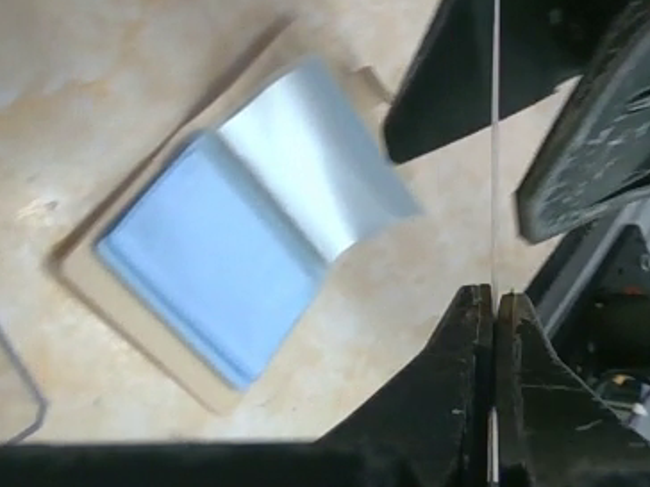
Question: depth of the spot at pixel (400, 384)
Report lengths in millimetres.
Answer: 98mm

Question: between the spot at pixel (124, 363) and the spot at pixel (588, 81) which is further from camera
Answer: The spot at pixel (124, 363)

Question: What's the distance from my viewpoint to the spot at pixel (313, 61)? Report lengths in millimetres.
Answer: 359mm

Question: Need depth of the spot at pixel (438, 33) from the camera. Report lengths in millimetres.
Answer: 199mm

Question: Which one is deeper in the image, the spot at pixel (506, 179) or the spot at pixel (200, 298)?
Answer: The spot at pixel (506, 179)

